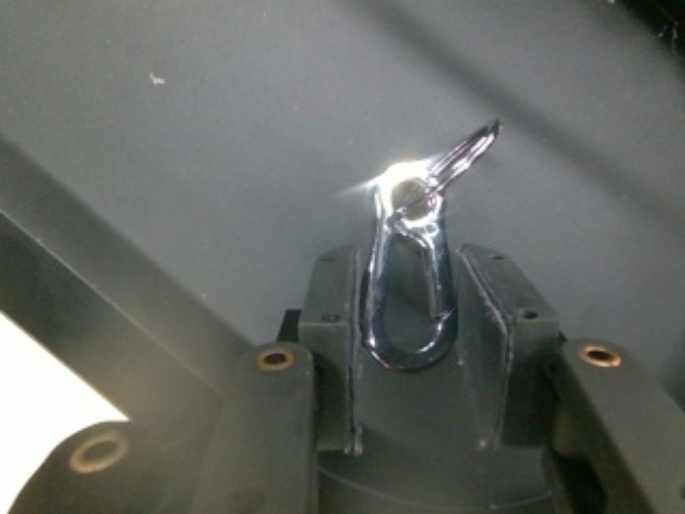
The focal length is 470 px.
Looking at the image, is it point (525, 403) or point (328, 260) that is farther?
point (328, 260)

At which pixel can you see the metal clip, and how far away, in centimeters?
(414, 258), 10.1 centimeters

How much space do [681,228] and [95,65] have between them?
160 millimetres

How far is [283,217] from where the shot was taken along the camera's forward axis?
0.411ft

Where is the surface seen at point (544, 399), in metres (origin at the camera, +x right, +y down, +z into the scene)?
(0.032, 0.023, 0.072)

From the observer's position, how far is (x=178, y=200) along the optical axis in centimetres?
12.7

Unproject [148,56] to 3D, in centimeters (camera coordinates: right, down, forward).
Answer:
(-5.1, -5.3, 12.6)

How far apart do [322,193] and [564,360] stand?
0.07 metres

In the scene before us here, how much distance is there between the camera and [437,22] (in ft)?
0.39

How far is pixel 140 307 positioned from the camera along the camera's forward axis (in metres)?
0.13

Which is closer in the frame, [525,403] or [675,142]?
[525,403]

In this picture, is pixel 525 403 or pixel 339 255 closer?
pixel 525 403

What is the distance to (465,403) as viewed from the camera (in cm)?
12.0

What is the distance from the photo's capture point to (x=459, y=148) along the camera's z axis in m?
0.12

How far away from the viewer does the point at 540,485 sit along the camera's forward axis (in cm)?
12.2

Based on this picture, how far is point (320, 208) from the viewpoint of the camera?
124 millimetres

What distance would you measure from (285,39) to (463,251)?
73 millimetres

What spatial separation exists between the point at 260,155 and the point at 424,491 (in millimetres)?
102
